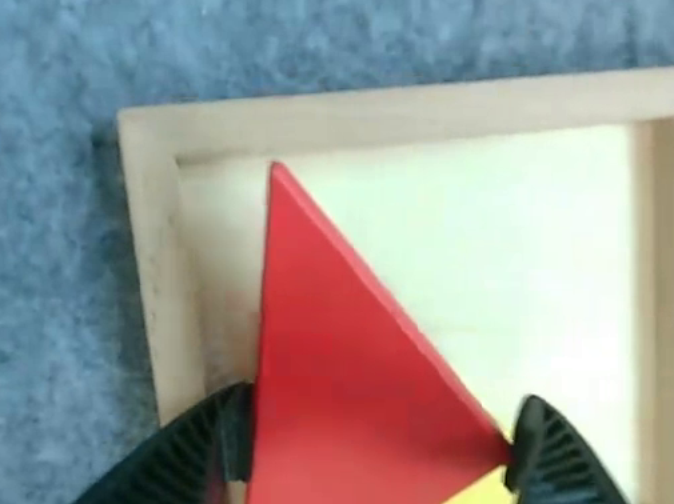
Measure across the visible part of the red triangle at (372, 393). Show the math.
True span ≈ 4.0 cm
Opposite edges: (255, 386), (477, 401)
Span in the image = √((477 - 255)² + (401 - 386)²) = 223 px
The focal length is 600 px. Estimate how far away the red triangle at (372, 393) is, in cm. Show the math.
Distance = focal length × true span / span in the image = 600 × 4.0 / 223 = 10.8 cm
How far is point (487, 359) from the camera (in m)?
0.132
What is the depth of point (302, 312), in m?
0.100
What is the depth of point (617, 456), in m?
0.140
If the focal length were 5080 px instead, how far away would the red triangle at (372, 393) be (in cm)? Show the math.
Distance = focal length × true span / span in the image = 5080 × 4.0 / 223 = 91.1 cm
